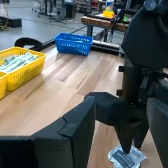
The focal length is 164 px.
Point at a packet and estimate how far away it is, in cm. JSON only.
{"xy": [124, 157], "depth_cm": 27.4}
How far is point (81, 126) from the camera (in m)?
0.07
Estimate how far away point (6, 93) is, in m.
0.39
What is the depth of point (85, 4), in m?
4.20
